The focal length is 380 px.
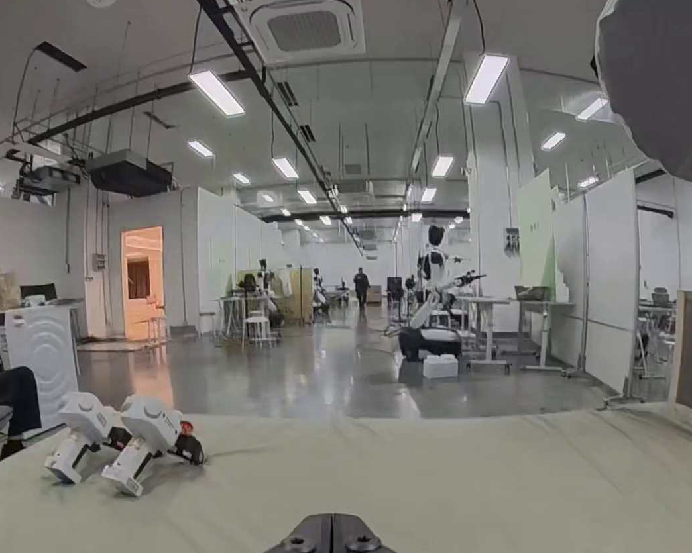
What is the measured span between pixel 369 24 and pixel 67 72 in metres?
4.648

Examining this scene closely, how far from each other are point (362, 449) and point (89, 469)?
630 mm

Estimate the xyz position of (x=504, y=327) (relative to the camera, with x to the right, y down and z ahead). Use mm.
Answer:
(2249, 652, 5001)

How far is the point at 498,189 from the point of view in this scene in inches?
224.77

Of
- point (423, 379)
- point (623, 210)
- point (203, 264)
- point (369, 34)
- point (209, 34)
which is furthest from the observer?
point (203, 264)

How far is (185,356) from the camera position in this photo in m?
4.770

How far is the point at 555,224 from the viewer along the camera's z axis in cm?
384.8

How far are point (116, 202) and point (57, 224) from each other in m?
1.291

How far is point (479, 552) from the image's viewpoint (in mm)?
398

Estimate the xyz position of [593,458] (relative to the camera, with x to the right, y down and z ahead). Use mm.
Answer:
(553, 368, 640)

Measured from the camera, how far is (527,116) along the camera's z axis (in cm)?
569.8

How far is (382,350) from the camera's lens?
4793 millimetres

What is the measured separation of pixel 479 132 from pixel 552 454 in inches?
241.95

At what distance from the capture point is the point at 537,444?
2.458ft

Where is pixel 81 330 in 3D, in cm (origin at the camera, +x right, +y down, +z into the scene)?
(-488.9, 77.4, 581.6)

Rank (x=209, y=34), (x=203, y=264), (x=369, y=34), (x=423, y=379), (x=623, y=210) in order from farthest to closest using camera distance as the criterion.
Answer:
(x=203, y=264), (x=369, y=34), (x=209, y=34), (x=423, y=379), (x=623, y=210)

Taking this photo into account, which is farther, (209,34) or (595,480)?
(209,34)

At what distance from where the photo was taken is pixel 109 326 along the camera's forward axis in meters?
6.367

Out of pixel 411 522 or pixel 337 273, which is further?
pixel 337 273

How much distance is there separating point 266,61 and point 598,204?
134.94 inches

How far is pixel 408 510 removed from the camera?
52.3 cm

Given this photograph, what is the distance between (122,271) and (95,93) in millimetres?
3376

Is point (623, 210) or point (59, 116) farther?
point (59, 116)
